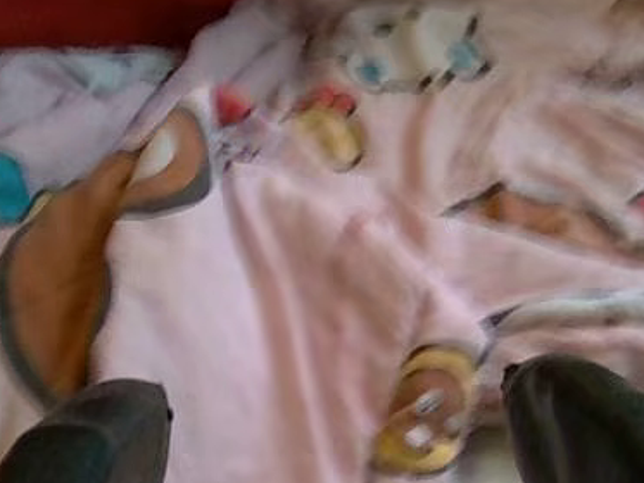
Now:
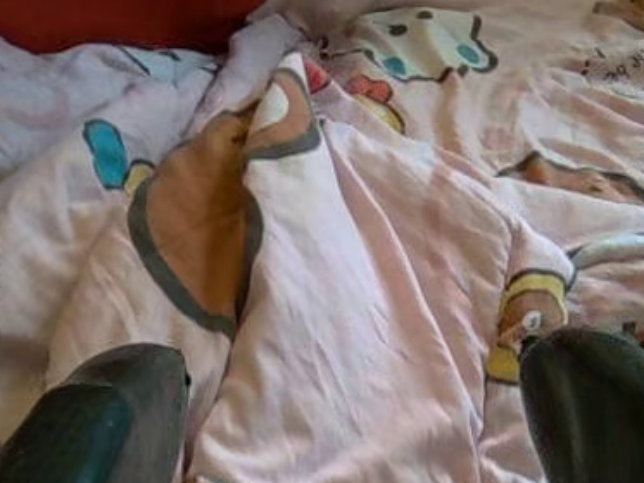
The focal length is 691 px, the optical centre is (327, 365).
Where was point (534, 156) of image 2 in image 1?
[498, 187]
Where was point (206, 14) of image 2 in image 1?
[179, 5]
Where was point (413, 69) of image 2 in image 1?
[390, 78]
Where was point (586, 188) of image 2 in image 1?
[550, 229]
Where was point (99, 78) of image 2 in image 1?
[22, 94]
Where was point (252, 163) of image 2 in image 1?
[117, 222]
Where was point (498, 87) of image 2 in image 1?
[482, 99]
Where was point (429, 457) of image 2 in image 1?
out of view
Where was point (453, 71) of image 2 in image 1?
[432, 81]
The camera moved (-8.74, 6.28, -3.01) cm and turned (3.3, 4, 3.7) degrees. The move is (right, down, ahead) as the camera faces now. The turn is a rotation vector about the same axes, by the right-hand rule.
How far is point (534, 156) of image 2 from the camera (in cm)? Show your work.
Match in image 1: (498, 187)
Lens distortion: small
Without the rotation = (498, 187) rotated by (-3.3, -4, -3.7) degrees = (436, 222)
Disparity in x = 436 − 534 = -98 px
Pixels from centre = 436 − 327 = 109 px
Depth = (focal length × move right − pixels from centre × move ahead) ÷ disparity = (691 × (-8.74) − 109 × (-3.01)) ÷ (-98) = (-6039.34 − (-328.09)) ÷ (-98) = -5711.25 ÷ (-98) = 58.3 cm
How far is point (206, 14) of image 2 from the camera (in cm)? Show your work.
Match in image 1: (179, 5)
Lens distortion: small
Without the rotation = (179, 5) rotated by (-3.3, -4, -3.7) degrees = (111, 60)
Disparity in x = 111 − 206 = -95 px
Pixels from centre = 111 − 327 = -216 px
Depth = (focal length × move right − pixels from centre × move ahead) ÷ disparity = (691 × (-8.74) − (-216) × (-3.01)) ÷ (-95) = (-6039.34 − 650.16) ÷ (-95) = -6689.5 ÷ (-95) = 70.4 cm
